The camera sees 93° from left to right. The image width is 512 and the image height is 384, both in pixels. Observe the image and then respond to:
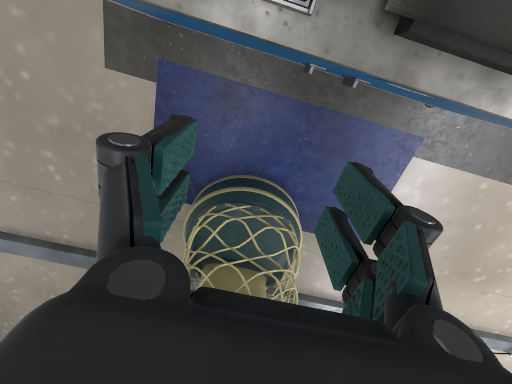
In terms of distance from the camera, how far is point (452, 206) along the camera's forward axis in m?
1.208

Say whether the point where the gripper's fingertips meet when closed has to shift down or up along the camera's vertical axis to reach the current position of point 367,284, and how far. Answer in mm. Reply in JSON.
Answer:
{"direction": "down", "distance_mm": 37}

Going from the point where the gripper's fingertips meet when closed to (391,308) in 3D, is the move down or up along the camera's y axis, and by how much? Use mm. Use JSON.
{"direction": "down", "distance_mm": 29}

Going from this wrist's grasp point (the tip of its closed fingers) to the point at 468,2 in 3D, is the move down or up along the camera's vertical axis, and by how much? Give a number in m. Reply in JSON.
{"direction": "up", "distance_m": 0.129}

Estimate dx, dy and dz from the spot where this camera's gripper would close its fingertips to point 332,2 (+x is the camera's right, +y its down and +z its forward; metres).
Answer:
(0.075, -0.195, 0.120)

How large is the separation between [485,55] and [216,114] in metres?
0.887

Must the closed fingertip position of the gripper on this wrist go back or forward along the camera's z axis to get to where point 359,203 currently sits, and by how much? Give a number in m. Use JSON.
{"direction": "back", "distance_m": 0.018}

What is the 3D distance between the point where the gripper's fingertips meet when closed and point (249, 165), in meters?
1.001

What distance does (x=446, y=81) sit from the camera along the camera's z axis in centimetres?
28.3

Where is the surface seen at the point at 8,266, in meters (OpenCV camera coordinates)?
(-1.514, 0.456, 1.479)

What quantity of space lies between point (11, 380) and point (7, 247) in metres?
1.899

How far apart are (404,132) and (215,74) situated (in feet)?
2.700

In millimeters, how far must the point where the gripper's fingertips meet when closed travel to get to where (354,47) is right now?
237

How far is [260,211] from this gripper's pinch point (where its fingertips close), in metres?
0.845

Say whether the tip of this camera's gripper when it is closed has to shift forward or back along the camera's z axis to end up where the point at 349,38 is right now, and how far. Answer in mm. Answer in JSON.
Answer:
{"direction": "forward", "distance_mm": 135}

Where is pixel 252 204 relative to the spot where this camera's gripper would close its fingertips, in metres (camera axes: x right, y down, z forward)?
(-0.018, 0.050, 0.834)

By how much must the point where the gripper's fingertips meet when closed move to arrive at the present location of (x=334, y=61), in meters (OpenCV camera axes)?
(0.086, -0.148, 0.146)

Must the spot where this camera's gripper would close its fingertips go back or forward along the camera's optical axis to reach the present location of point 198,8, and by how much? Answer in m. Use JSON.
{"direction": "forward", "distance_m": 0.125}

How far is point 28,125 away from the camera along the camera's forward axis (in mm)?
1057

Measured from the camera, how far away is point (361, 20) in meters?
0.256
